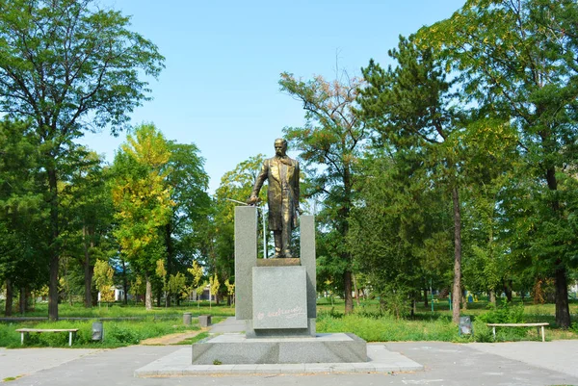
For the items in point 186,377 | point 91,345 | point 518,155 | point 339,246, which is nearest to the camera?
point 186,377

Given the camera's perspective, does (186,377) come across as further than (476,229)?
No

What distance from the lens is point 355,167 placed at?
31.0m

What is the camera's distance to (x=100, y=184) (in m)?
27.2

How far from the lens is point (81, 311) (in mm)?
37625

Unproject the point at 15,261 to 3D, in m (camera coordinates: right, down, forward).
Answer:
(-16.10, 4.03, 31.66)

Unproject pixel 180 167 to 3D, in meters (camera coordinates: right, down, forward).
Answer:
(-9.85, -2.36, 48.81)

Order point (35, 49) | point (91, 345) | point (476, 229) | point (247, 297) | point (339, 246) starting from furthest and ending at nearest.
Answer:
point (476, 229) → point (339, 246) → point (35, 49) → point (91, 345) → point (247, 297)

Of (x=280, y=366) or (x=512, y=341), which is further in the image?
(x=512, y=341)

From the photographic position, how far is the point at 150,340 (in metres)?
17.8

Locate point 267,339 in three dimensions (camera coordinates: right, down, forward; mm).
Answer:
(-432, 2920, 10711)

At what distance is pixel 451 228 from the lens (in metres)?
39.4

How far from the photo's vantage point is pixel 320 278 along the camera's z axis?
1356 inches

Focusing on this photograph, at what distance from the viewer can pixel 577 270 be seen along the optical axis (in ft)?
65.2

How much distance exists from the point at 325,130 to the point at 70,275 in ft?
132

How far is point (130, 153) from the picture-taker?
41219 millimetres

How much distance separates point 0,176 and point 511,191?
20.2 metres

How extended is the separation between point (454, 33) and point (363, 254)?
35.5ft

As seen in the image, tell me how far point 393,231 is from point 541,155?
351 inches

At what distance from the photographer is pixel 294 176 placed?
1220 centimetres

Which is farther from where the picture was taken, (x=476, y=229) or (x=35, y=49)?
(x=476, y=229)

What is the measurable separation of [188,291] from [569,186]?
30119 millimetres

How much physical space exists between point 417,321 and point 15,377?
18162 millimetres
